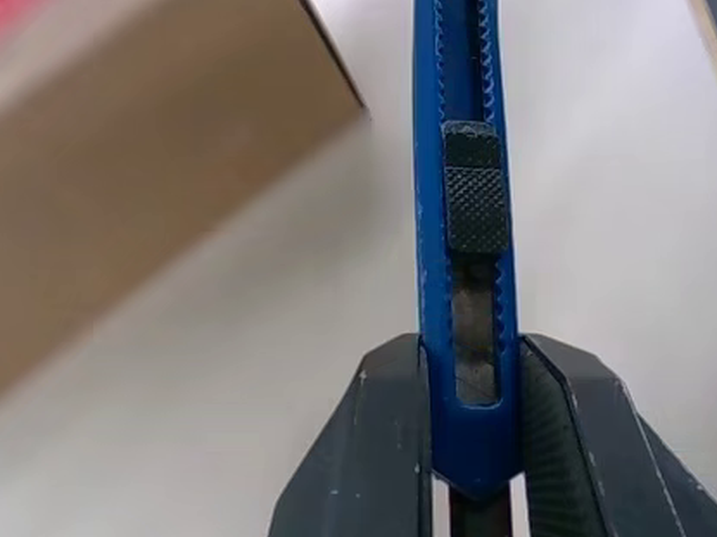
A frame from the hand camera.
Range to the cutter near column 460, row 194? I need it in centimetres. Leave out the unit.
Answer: 10.1
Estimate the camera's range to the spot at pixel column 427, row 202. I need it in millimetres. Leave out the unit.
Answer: 102
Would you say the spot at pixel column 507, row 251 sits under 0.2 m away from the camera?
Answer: yes
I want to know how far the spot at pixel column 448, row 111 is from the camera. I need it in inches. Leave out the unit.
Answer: 4.5
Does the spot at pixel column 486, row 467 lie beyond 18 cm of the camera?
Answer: no
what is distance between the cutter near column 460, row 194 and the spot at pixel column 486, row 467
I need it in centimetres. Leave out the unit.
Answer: 4.0
